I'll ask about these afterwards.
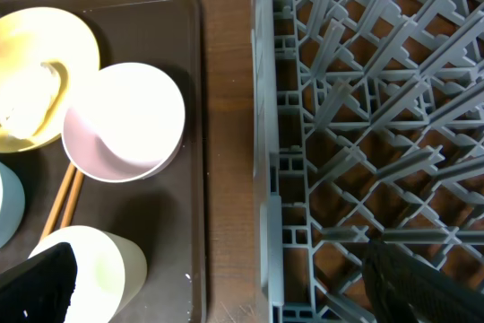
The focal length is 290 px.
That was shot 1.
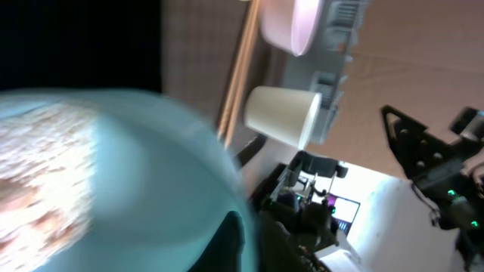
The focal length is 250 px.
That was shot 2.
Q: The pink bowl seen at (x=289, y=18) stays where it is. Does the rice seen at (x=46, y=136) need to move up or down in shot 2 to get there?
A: up
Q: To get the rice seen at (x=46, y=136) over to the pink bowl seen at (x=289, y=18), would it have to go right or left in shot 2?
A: right
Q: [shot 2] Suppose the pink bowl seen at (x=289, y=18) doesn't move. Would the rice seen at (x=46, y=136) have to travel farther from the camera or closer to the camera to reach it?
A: farther
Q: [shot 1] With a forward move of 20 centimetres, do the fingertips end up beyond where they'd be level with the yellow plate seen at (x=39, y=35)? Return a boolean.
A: false
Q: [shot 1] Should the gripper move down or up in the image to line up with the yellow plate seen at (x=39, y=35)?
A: up
